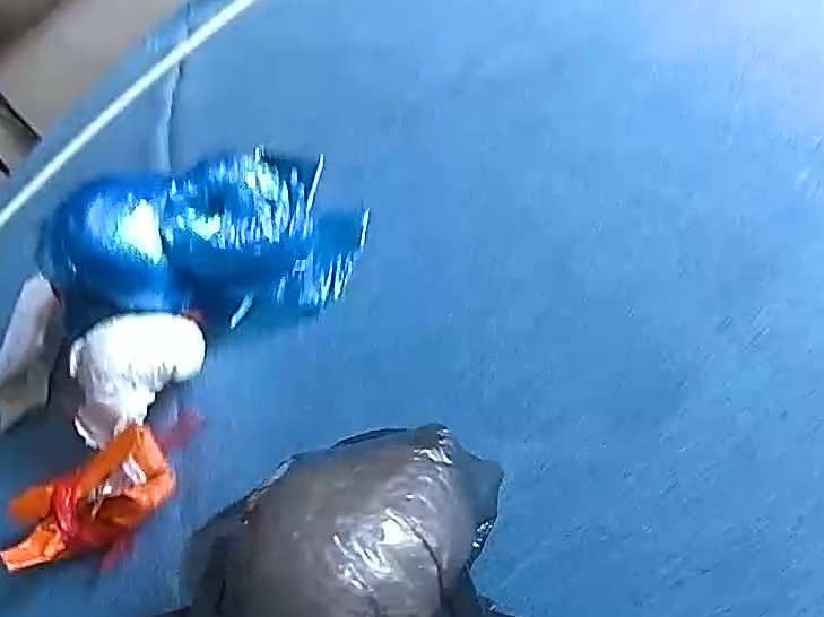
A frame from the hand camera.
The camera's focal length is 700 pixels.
Starting a slow downward pan at the top of the picture, which would a viewer see before the other: the white wad or the orange wrapper? Return JSON.
Answer:
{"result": "the white wad"}
Which half of the photo could be discarded by mistake without losing the orange wrapper, right or left? Return JSON.
Answer:
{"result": "right"}
